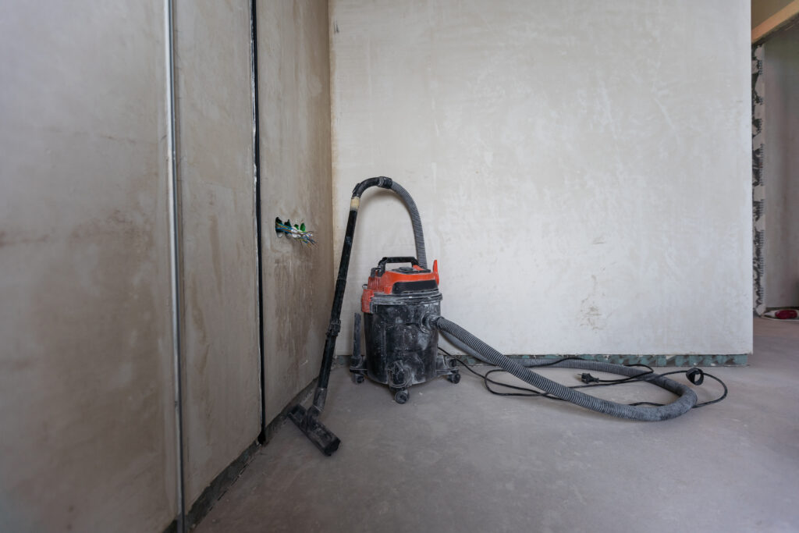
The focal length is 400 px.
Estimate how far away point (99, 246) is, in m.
0.70
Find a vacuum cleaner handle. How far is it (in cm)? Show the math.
Pixel: (334, 328)
Endpoints: (312, 440), (367, 179)
Span in pixels = sqrt((367 - 312)**2 + (440 - 179)**2) = 267 px
Actual span ~ 84.0 cm
Distance = focal length * actual span / span in pixels = 400 * 84.0 / 267 = 125.8 cm
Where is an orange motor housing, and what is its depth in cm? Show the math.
Pixel: (398, 279)
Endpoints: (363, 289), (438, 268)
Span in pixels = sqrt((438 - 363)**2 + (289 - 268)**2) = 78 px
Actual span ~ 28.1 cm
Distance = focal length * actual span / span in pixels = 400 * 28.1 / 78 = 144.1 cm
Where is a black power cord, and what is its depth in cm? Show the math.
Pixel: (592, 379)
Endpoints: (438, 348), (726, 387)
Span in pixels = sqrt((726 - 438)**2 + (387 - 348)**2) = 291 px
Actual span ~ 110.2 cm
Distance = focal length * actual span / span in pixels = 400 * 110.2 / 291 = 151.5 cm
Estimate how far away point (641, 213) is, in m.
1.76
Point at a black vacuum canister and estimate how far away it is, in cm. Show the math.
Pixel: (401, 328)
Endpoints: (399, 257), (403, 403)
Span in pixels = sqrt((403 - 399)**2 + (403 - 257)**2) = 146 px
Actual span ~ 52.4 cm
Distance = focal length * actual span / span in pixels = 400 * 52.4 / 146 = 143.6 cm
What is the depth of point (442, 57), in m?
1.78
